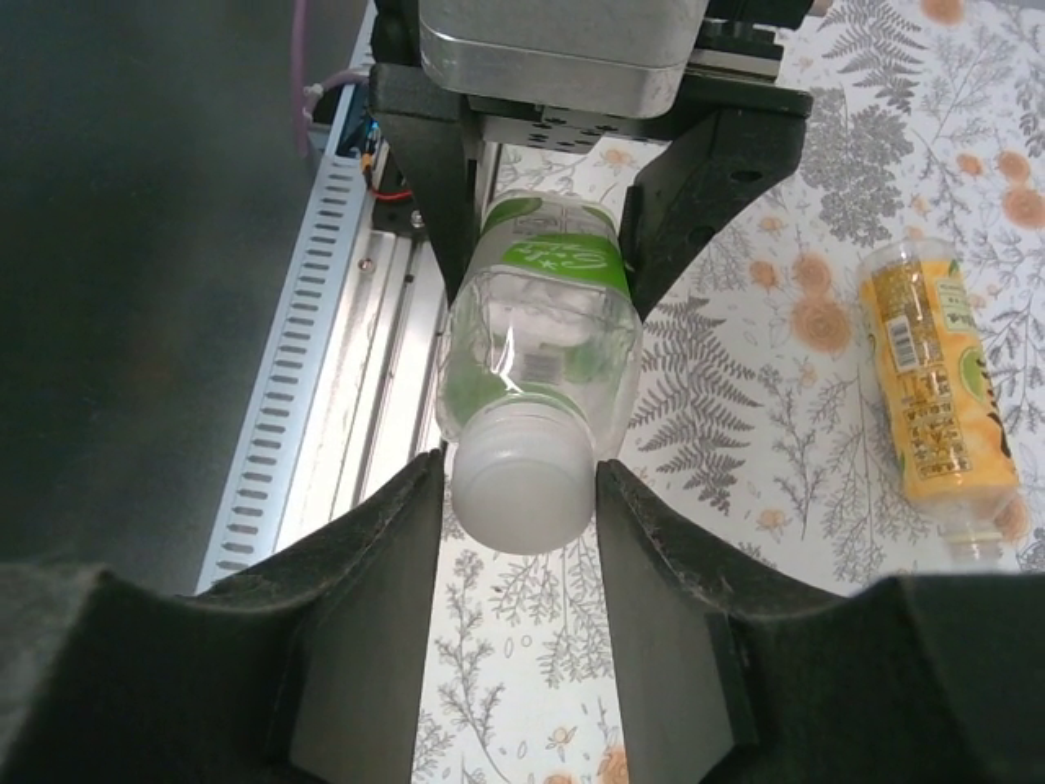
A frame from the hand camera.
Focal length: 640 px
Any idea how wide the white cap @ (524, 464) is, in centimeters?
3.1
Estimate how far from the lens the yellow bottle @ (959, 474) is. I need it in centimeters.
38.3
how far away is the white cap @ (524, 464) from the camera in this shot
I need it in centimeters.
13.6
